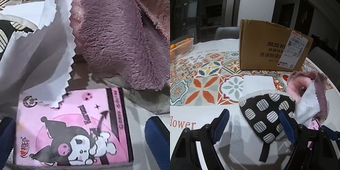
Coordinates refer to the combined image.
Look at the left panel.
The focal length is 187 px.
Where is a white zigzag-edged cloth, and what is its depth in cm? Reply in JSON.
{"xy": [47, 52], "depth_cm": 11.4}
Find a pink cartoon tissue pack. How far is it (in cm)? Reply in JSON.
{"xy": [74, 128], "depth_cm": 10.4}
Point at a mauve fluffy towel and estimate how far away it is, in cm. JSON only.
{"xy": [131, 28], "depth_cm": 11.0}
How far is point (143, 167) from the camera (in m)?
0.109
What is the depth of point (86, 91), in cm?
11.8
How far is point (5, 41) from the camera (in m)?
0.132
